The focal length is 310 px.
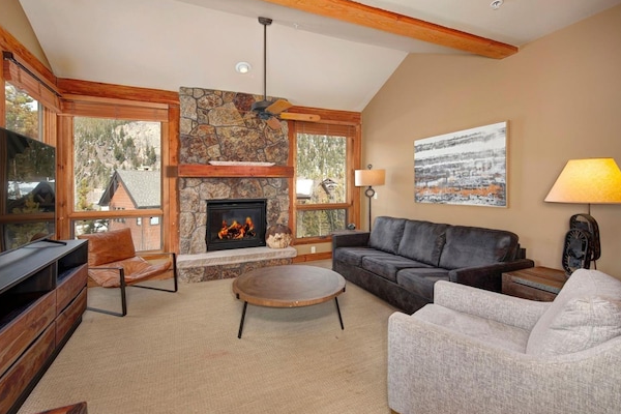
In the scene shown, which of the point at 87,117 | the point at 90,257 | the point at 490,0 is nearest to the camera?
the point at 490,0

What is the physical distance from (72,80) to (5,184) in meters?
2.51

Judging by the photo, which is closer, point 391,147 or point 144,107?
point 144,107

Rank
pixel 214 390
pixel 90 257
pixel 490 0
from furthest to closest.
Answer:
pixel 90 257 → pixel 490 0 → pixel 214 390

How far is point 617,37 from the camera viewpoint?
254cm

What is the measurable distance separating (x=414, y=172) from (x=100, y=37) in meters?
4.26

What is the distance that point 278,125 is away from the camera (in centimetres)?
462

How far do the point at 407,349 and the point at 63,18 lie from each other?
4.40 meters

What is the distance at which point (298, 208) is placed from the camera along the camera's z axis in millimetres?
5373

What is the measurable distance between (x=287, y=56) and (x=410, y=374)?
407 centimetres

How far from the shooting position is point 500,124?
3.37 m

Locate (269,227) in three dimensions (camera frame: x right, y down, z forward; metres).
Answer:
(-0.66, 0.33, 4.95)

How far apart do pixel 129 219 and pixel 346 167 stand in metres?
3.65

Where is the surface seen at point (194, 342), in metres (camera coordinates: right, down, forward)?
(-0.98, 1.14, 2.57)

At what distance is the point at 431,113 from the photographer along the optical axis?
4.23 meters

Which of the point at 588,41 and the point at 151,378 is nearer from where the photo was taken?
the point at 151,378

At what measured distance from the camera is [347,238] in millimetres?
4424

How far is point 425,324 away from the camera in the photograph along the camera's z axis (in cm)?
151

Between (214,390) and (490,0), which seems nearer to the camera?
(214,390)

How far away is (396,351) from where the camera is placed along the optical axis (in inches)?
61.7

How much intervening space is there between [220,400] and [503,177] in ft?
11.0

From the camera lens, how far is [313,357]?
92.1 inches

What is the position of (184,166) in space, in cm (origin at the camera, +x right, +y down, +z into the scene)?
(-175, -56, 427)
